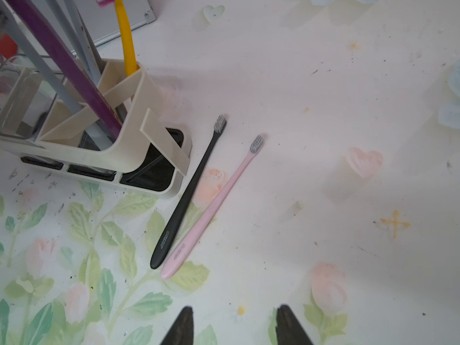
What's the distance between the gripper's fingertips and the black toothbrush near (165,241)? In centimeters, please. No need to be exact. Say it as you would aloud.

seventeen centimetres

